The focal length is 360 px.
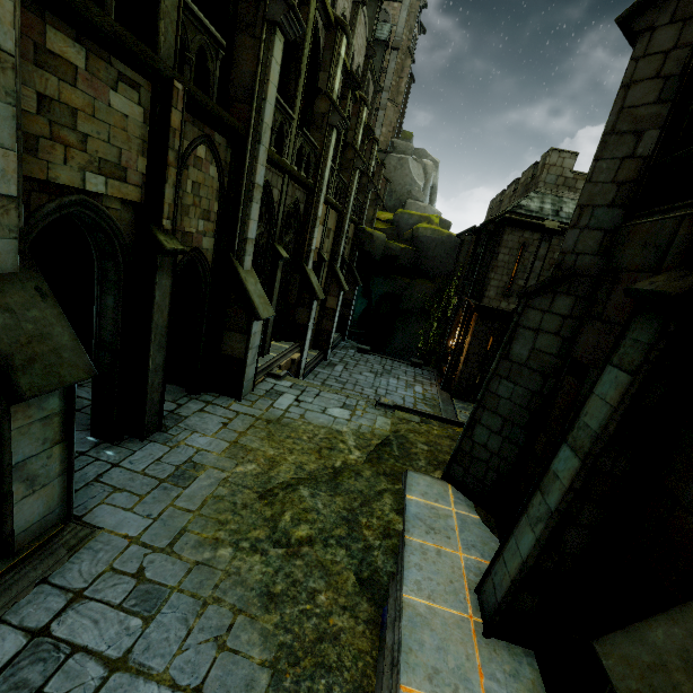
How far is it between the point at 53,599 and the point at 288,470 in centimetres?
399

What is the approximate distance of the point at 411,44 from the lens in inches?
1463

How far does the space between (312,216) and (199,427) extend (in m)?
9.61

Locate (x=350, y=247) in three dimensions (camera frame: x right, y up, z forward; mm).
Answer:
(311, 7141, 26282)

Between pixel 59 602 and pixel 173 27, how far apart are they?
8.36 m

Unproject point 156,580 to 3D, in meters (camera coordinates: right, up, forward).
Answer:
(-2.47, -3.05, 4.69)

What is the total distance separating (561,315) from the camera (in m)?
6.02

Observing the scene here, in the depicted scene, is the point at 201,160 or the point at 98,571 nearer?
the point at 98,571

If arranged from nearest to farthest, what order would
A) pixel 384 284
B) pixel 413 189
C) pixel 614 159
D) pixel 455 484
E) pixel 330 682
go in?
pixel 330 682, pixel 614 159, pixel 455 484, pixel 384 284, pixel 413 189

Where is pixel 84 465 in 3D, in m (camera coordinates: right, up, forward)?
(-4.62, -2.11, 6.41)

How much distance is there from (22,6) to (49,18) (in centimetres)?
31

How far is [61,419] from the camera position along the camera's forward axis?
4.57 m

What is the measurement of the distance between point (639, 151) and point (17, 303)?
8.34 meters

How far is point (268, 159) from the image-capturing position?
33.7 feet

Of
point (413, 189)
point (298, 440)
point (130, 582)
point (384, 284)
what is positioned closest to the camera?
point (130, 582)

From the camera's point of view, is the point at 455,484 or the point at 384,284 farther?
the point at 384,284

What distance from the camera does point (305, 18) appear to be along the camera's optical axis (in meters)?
10.6

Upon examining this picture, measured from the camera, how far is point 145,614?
4.26 m

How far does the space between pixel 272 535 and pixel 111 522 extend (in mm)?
2389

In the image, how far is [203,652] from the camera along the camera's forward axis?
157 inches

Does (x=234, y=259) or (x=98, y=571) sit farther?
(x=234, y=259)

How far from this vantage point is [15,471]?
4.13m

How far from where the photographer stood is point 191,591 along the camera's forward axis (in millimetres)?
4634
